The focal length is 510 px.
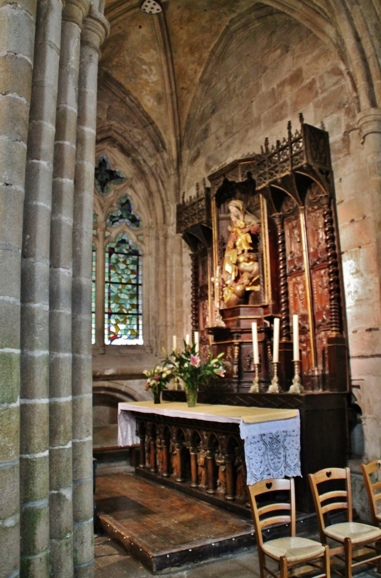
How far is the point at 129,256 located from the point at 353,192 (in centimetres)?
542

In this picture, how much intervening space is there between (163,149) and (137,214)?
1.49 metres

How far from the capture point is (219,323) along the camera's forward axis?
25.5ft

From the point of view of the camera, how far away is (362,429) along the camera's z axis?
598cm

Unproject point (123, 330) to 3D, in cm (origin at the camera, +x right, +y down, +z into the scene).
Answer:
(-133, 83, 1016)

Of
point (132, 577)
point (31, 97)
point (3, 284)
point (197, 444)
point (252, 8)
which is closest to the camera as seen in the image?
point (3, 284)

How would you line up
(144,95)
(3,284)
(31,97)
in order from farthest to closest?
(144,95), (31,97), (3,284)

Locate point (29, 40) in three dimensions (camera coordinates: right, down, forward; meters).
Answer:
(-1.02, -1.57, 3.20)

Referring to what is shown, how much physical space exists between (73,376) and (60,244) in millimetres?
901

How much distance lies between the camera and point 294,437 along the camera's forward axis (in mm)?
5266

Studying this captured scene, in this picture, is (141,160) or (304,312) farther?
(141,160)

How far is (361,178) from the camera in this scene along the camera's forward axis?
6.37m

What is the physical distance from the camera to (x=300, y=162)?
6629 millimetres

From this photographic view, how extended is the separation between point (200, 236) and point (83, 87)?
17.6ft

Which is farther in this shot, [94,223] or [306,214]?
[94,223]

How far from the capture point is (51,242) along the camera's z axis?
341 centimetres

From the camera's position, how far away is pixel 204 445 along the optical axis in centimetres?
592

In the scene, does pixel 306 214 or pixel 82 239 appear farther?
pixel 306 214

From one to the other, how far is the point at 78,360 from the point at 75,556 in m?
1.25

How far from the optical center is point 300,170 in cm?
671

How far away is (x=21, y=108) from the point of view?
10.1 feet

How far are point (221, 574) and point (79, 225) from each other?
2.98m

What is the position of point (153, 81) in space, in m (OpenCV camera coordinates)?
(-0.74, -4.20, 10.23)
